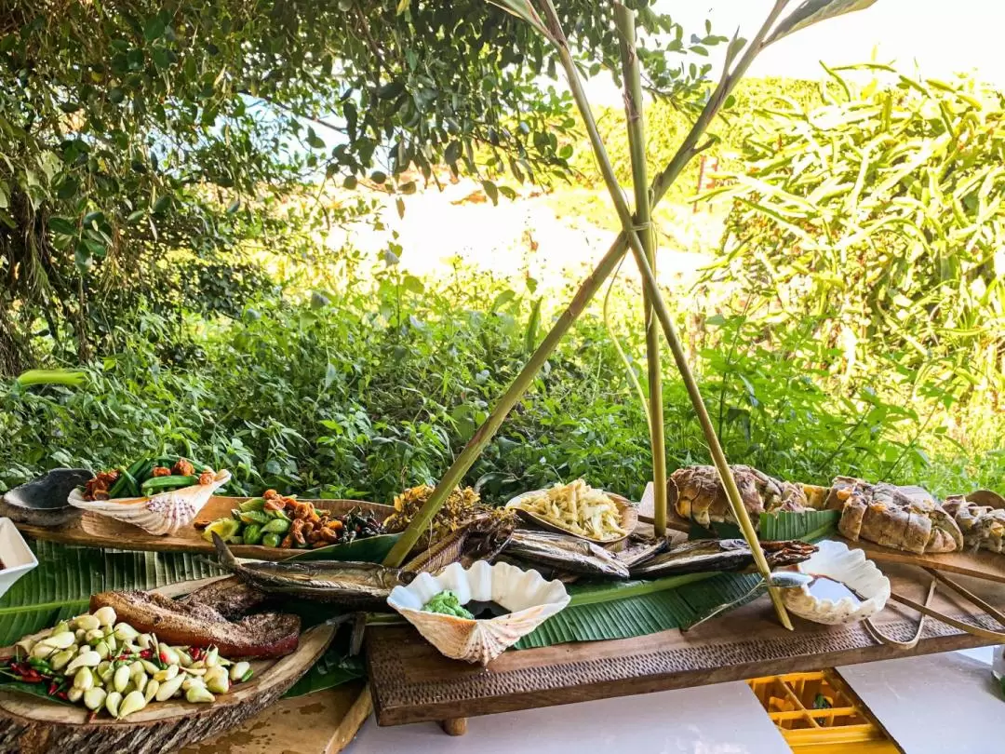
real length of the clam shell bowl at [479, 588] - 22 cm
length of the sliced meat at [203, 626] - 25 cm
the green vegetable pile at [145, 477] real-world length - 19 cm
